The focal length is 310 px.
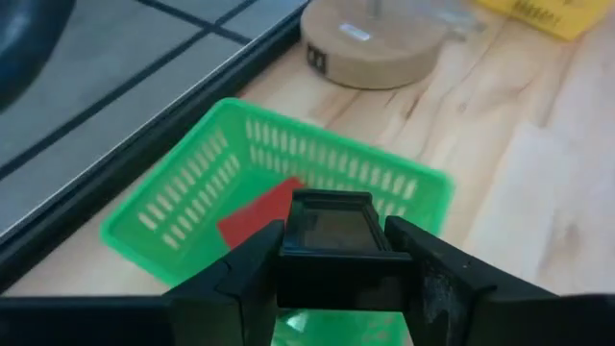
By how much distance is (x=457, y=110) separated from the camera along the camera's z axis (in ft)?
0.879

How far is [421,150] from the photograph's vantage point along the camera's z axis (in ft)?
0.805

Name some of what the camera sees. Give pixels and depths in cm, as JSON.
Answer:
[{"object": "small black block", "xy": [332, 231], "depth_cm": 9.7}, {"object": "red block", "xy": [258, 216], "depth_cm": 19.9}, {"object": "green bin", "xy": [384, 173], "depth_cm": 17.7}]

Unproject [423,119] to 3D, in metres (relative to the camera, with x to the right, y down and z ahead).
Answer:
(0.097, -0.048, 0.264)

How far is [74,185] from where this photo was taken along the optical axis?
0.731 feet

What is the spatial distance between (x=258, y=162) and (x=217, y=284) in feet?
0.573

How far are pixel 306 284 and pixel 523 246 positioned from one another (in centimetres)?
18.2

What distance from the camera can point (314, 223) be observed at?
0.332 feet

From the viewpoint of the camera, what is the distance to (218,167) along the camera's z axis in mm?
216

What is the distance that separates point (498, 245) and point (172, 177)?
0.686ft

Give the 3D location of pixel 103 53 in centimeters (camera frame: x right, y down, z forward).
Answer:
(-128.3, -76.2, 191.3)

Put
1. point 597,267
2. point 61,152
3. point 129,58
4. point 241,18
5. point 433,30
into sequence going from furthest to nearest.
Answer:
point 241,18 → point 129,58 → point 61,152 → point 433,30 → point 597,267

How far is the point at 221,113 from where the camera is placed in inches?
7.97

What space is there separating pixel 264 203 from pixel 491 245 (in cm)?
14.9

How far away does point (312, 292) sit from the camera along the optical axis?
81 millimetres

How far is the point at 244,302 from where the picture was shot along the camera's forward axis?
0.061m

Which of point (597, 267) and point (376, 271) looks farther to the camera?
point (597, 267)
